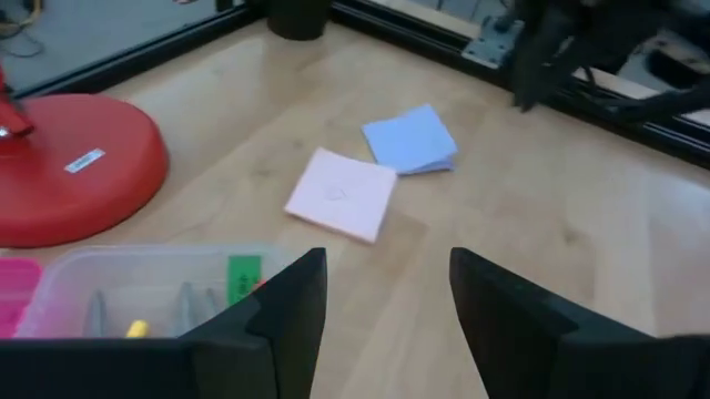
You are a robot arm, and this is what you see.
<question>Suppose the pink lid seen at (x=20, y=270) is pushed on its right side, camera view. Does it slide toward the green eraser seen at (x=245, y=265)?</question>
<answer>no</answer>
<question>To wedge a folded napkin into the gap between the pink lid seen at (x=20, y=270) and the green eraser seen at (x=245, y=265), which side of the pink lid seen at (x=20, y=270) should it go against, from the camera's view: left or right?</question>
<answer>right</answer>
